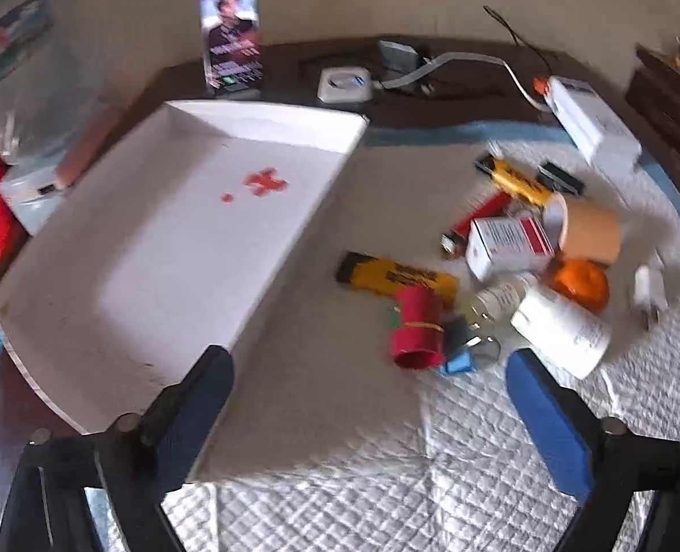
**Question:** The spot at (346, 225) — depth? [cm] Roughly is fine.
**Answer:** 26

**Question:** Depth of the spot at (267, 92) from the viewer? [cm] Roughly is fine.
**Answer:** 41

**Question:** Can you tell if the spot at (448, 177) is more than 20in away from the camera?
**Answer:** no

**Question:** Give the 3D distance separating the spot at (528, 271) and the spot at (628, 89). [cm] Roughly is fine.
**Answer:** 85

